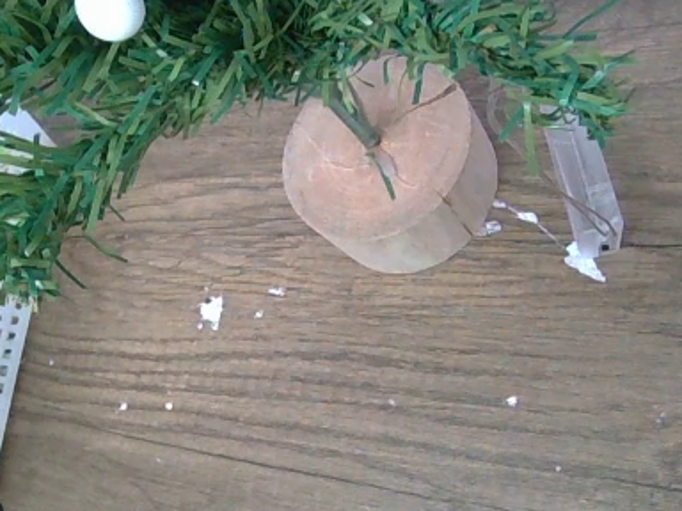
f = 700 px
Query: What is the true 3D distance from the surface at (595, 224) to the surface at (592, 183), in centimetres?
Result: 2 cm.
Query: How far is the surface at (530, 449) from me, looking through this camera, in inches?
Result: 12 in.
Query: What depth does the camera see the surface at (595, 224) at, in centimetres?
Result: 29 cm.
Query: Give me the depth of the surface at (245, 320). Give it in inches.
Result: 15 in.
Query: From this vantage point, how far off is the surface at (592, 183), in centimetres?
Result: 29 cm.
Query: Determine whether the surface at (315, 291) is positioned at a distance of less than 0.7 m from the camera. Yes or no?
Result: Yes.
